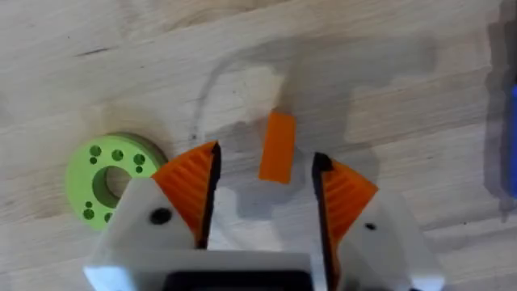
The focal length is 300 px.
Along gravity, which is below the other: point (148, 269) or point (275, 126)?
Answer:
point (275, 126)
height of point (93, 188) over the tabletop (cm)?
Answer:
1.8 cm
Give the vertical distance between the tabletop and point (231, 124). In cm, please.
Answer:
0.0 cm
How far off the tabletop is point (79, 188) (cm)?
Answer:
2.0 cm
